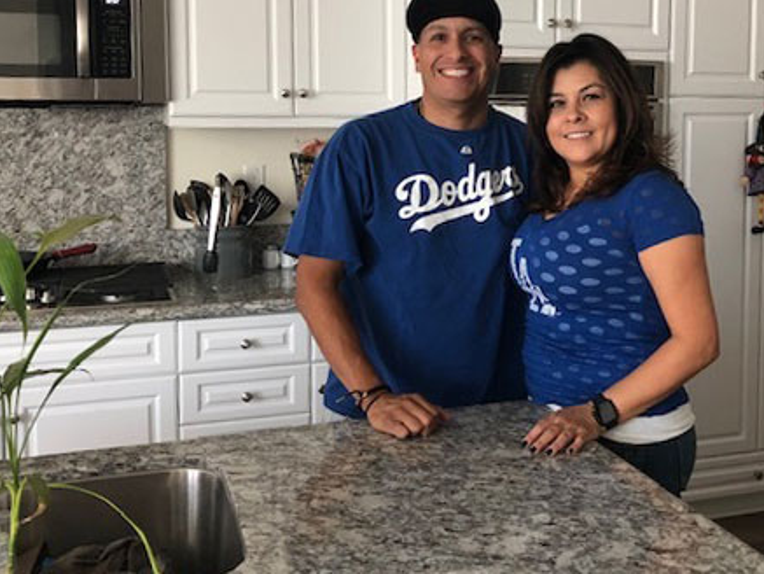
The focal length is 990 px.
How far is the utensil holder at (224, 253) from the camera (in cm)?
321.9
